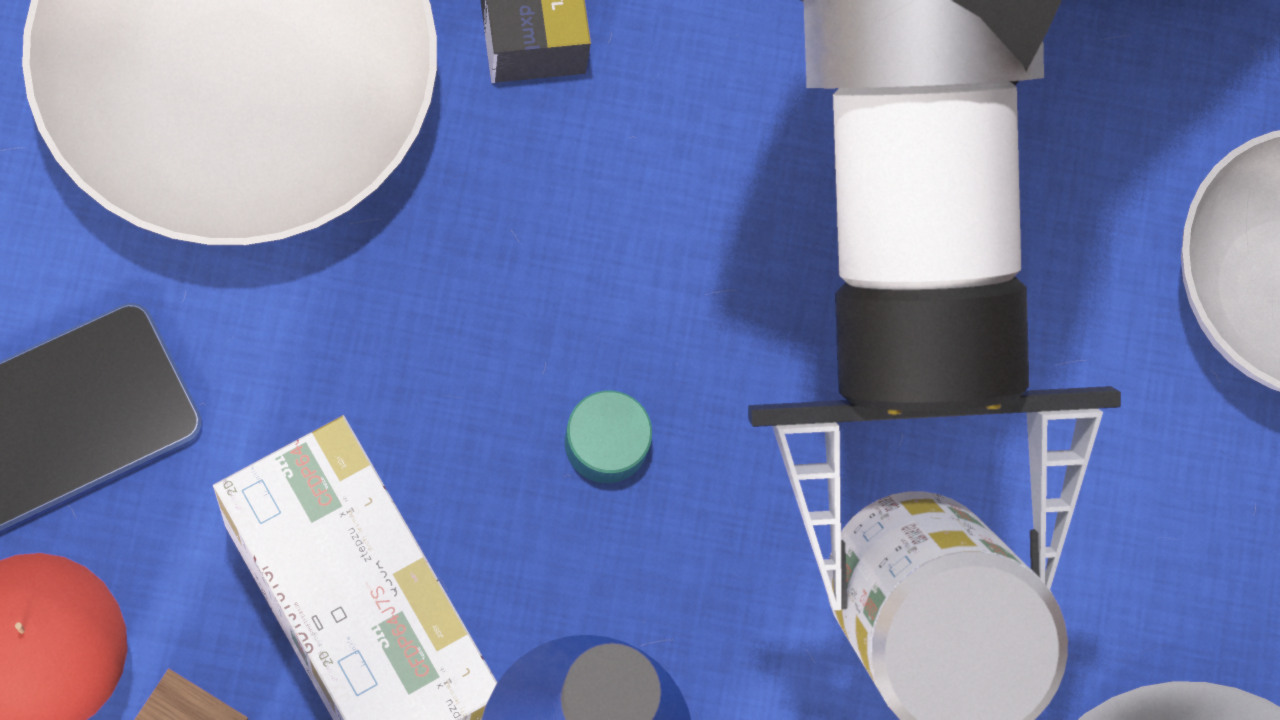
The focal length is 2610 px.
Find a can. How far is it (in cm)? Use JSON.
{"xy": [948, 613], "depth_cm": 86.1}
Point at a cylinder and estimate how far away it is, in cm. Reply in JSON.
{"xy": [608, 436], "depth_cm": 112.2}
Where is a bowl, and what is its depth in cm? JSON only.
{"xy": [229, 106], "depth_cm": 116.6}
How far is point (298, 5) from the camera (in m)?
1.181
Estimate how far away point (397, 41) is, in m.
1.160
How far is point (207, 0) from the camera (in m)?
1.178
